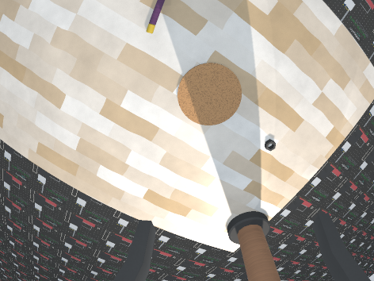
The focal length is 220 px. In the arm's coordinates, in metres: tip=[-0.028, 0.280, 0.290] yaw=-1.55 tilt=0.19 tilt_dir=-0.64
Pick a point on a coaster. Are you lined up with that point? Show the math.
Coaster: pixel (209, 94)
Where the gripper would land: (203, 101)
Gap right in the picture: about 0.009 m
Gap up in the picture: about 0.010 m
Picture right, in the arm's axes = (cos(yaw), sin(yaw)) = (cos(-1.55), sin(-1.55)) = (0.021, -1.000)
Picture up, in the arm's axes = (-sin(yaw), cos(yaw)) = (1.000, 0.021)
Move = gap right * picture right + gap up * picture up = 0.009 * (0.021, -1.000) + 0.010 * (1.000, 0.021) = (0.010, -0.009) m
Target = tip + move = (-0.028, 0.280) + (0.010, -0.009) = (-0.018, 0.271) m
Length of the move = sqrt(0.010^2 + (-0.009)^2) = 0.013 m
Lined up (within 0.02 m)? 0.013 < 0.02, so yes
